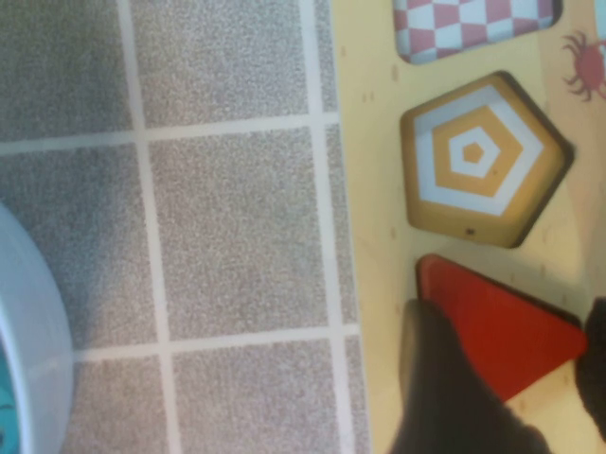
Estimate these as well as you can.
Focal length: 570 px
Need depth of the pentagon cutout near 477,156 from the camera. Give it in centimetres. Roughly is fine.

13

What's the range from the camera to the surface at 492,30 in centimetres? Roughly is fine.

13

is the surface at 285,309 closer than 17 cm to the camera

yes

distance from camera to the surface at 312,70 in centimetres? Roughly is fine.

13

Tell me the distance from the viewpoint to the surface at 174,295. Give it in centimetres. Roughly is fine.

13

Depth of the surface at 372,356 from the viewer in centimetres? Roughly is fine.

13

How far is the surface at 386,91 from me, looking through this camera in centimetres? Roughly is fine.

13

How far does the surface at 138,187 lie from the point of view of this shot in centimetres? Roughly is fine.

13

